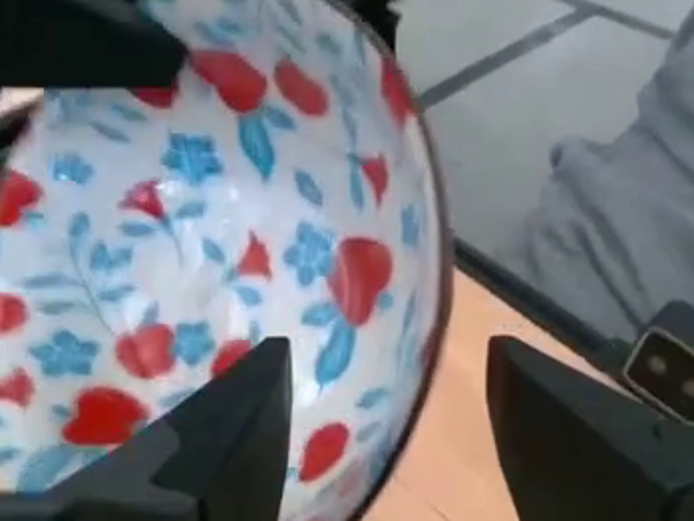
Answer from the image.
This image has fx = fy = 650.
Q1. Who's farther from the camera here, the spot at pixel x=70, y=245 or the spot at pixel x=170, y=14? Return JSON.
A1. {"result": "spot at pixel x=70, y=245"}

Q2. So how far away from us is the spot at pixel x=370, y=335 in this picture, in millimeters? A rough figure will do. Return JSON.
A2. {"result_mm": 139}

Q3. the spot at pixel x=225, y=114 further than 60 millimeters from cam
Return JSON.
A3. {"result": true}

Q4. Depth estimate for the spot at pixel x=22, y=404, please. I need it in millimeters. A rough figure will do. Return JSON.
A4. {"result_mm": 156}

Q5. Between the spot at pixel x=273, y=78 and the spot at pixel x=607, y=120, what's closest to the camera? Return JSON.
A5. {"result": "spot at pixel x=273, y=78"}

Q6. how far between the spot at pixel x=70, y=245 and the spot at pixel x=225, y=114
I need it in millimeters. A rough figure will do. Return JSON.
A6. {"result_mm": 52}

